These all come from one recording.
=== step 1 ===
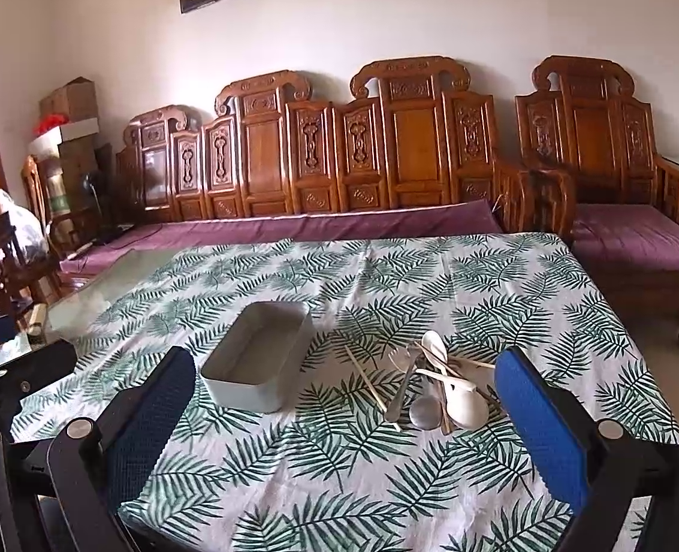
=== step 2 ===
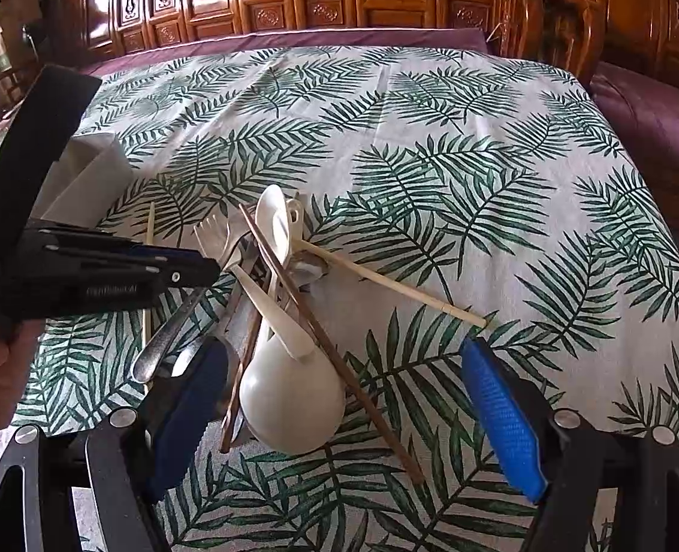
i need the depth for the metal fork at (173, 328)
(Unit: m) About 0.216 m
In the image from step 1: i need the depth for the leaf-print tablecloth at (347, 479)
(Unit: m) About 0.369 m
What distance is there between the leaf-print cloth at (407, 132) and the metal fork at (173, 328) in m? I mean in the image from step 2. About 0.283 m
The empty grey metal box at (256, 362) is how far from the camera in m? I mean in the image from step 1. About 0.575 m
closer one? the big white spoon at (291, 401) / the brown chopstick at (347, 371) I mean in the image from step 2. The big white spoon
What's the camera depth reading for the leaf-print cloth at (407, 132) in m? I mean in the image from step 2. About 0.350 m
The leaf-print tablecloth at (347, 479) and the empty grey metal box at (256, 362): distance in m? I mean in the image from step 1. About 0.265 m
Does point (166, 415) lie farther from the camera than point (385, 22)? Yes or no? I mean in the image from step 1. No
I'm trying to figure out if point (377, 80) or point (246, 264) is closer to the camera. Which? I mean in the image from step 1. Point (246, 264)
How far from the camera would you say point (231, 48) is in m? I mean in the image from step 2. About 0.977 m
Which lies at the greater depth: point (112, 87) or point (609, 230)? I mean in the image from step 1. Point (112, 87)
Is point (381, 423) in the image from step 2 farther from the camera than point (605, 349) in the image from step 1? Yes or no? No
